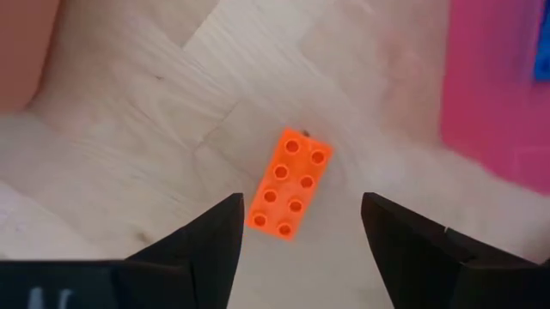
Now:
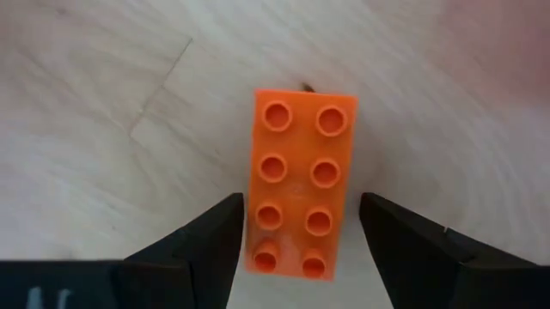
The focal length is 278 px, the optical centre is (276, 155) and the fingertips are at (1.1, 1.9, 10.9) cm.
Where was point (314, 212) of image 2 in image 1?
[295, 201]
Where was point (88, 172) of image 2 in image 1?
[160, 177]
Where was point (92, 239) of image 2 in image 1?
[158, 221]
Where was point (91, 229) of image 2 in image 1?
[158, 214]
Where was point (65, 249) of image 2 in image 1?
[138, 229]
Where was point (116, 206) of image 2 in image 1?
[177, 198]
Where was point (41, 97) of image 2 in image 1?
[135, 128]
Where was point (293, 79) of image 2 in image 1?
[300, 128]
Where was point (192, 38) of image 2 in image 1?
[240, 100]
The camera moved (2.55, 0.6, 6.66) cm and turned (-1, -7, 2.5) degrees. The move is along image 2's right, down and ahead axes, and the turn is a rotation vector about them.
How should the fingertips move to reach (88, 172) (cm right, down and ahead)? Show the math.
Match in image 1: (160, 177)
Lens distortion: small
With the camera's turn undone = (160, 177) rotated by (1, 7, -2.5) degrees = (199, 175)
Disparity in x = 199 − 88 = 111 px
Pixels from centre = 199 − 276 = -77 px
Depth = (focal length × move right − pixels from centre × move ahead) ÷ disparity = (278 × 2.55 − (-77) × 6.66) ÷ 111 = (708.9 − (-512.82)) ÷ 111 = 1221.72 ÷ 111 = 11.0 cm
Right of the camera = (x − centre x) × depth ÷ focal length = (88 − 276) × 11.0 ÷ 278 = -7.4 cm
Down from the camera = (y − centre y) × depth ÷ focal length = (172 − 155) × 11.0 ÷ 278 = 0.7 cm
Offset = (right, down, depth) − fingertips = (-7.4, 0.7, 11.0) − (1.1, 1.9, 10.9) = (-8.5, -1.2, 0.1) cm
Is that point where the fingertips would close? no
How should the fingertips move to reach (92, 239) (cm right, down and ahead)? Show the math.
Match in image 1: (158, 221)
Lens distortion: small
With the camera's turn undone = (158, 221) rotated by (1, 7, -2.5) degrees = (199, 217)
Disparity in x = 199 − 92 = 107 px
Pixels from centre = 199 − 276 = -77 px
Depth = (focal length × move right − pixels from centre × move ahead) ÷ disparity = (278 × 2.55 − (-77) × 6.66) ÷ 107 = (708.9 − (-512.82)) ÷ 107 = 1221.72 ÷ 107 = 11.4 cm
Right of the camera = (x − centre x) × depth ÷ focal length = (92 − 276) × 11.4 ÷ 278 = -7.5 cm
Down from the camera = (y − centre y) × depth ÷ focal length = (239 − 155) × 11.4 ÷ 278 = 3.4 cm
Offset = (right, down, depth) − fingertips = (-7.5, 3.4, 11.4) − (1.1, 1.9, 10.9) = (-8.6, 1.5, 0.5) cm
Is that point where the fingertips would close? no
